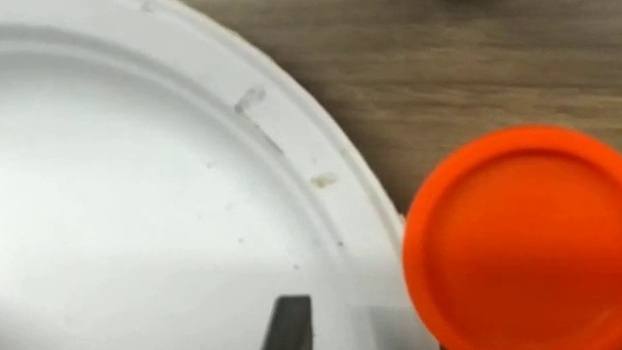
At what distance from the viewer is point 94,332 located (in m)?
0.224

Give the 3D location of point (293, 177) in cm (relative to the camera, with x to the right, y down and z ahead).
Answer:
(-0.4, 0.1, 18.9)

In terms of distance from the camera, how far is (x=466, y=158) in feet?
0.475

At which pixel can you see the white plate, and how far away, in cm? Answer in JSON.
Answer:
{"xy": [123, 175], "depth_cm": 21.5}

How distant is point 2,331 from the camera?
231 millimetres

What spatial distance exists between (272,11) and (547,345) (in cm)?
11.1

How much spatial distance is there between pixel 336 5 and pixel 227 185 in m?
0.056

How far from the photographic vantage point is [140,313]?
220 millimetres

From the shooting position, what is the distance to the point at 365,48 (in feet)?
0.652

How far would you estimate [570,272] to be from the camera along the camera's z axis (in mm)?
145

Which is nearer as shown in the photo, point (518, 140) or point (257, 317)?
point (518, 140)

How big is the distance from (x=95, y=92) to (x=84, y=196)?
1.19 inches

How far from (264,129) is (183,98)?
0.083 feet

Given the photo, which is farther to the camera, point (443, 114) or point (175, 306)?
point (175, 306)

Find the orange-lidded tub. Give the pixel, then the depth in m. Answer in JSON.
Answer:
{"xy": [537, 251], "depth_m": 0.146}

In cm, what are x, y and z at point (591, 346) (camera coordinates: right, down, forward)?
(5.5, 3.4, 14.3)

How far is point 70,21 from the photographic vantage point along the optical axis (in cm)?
19.2

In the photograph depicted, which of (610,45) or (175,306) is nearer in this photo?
(610,45)

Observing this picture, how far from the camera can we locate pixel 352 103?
0.661 feet
